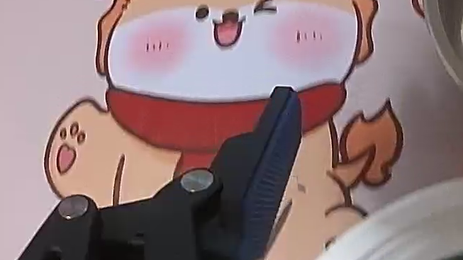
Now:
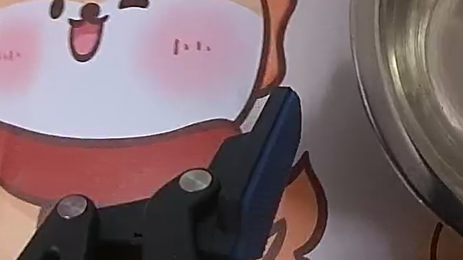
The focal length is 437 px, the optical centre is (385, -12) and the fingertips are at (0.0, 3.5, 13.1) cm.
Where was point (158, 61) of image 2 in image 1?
[285, 46]
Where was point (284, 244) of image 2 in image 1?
[374, 161]
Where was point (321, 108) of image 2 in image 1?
[397, 71]
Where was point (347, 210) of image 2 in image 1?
[416, 136]
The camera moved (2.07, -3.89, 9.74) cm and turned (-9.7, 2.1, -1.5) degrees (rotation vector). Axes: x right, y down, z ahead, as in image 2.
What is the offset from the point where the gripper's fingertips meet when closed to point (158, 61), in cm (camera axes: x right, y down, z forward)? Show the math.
Match in image 1: (285, 46)
Lens distortion: too large to triangulate
Depth ~ 15.2 cm
Right of the camera ~ -8.8 cm
Down from the camera ~ 2.8 cm
Offset = (right, down, depth) - fingertips = (-8.8, 2.8, 15.2) - (0.0, 3.5, 13.1) = (-8.8, -0.7, 2.1) cm
Between the fingers? no
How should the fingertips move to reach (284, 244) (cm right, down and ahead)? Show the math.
Match in image 1: (374, 161)
Lens distortion: too large to triangulate
Depth ~ 13.6 cm
Right of the camera ~ -3.7 cm
Down from the camera ~ 9.3 cm
Offset = (right, down, depth) - fingertips = (-3.7, 9.3, 13.6) - (0.0, 3.5, 13.1) = (-3.7, 5.8, 0.5) cm
Between the fingers? no
